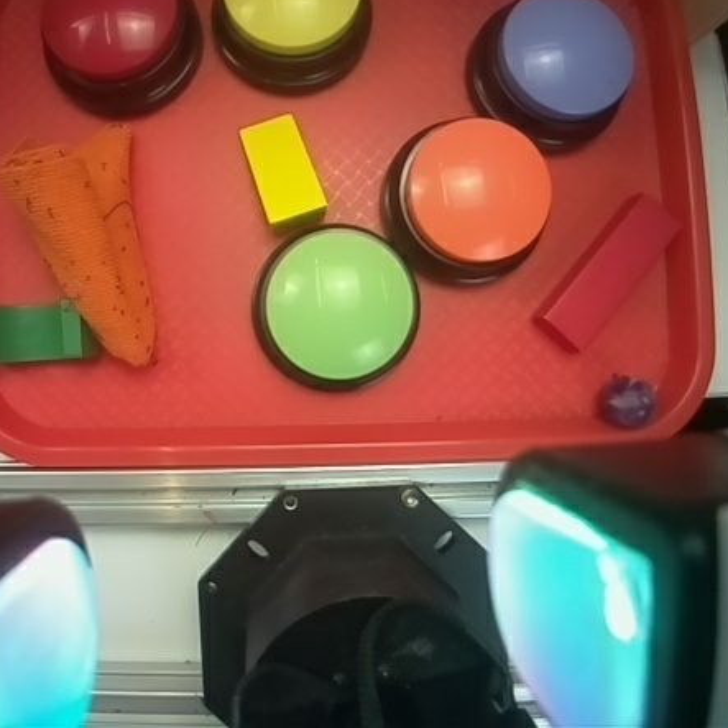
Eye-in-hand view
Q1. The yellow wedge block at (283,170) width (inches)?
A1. 1.2 inches or so.

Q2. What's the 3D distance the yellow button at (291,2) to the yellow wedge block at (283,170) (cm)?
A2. That's roughly 8.1 centimeters.

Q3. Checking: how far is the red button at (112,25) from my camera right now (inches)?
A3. Roughly 10.2 inches.

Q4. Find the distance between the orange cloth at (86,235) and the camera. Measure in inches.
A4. Depth: 9.4 inches.

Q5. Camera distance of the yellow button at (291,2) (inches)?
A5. The depth is 10.2 inches.

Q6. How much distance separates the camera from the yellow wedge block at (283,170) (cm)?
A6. Roughly 27.5 centimeters.

